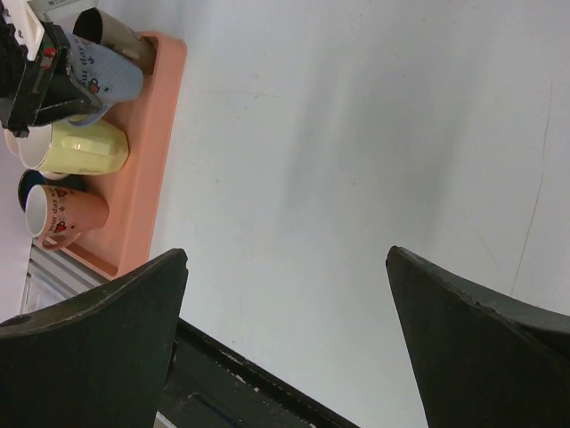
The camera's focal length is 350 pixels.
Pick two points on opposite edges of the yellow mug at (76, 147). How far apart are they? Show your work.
Actual span: about 16.7 cm
Edges: (12, 149), (128, 146)
Apparent span = sqrt((128 - 12)^2 + (149 - 146)^2) = 116 px
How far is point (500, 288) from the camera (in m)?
0.290
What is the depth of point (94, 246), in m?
0.541
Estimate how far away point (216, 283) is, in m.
0.444
